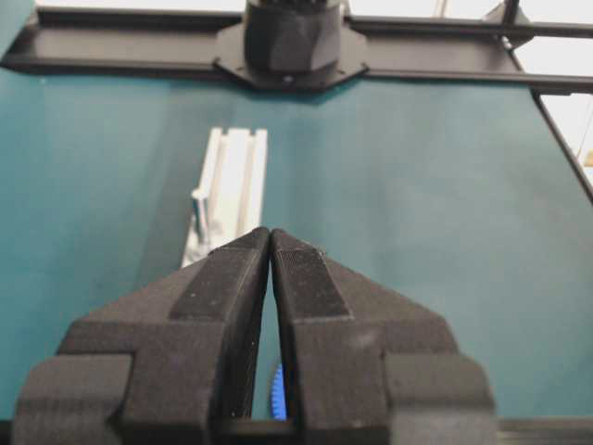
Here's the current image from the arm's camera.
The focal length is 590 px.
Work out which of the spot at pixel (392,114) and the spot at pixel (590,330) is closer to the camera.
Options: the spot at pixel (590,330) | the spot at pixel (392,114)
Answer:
the spot at pixel (590,330)
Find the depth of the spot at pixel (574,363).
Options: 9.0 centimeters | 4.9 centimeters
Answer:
9.0 centimeters
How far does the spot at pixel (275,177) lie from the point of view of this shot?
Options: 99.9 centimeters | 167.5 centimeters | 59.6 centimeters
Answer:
59.6 centimeters
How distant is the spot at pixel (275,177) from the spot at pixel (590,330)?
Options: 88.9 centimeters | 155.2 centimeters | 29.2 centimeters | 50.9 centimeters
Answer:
50.9 centimeters
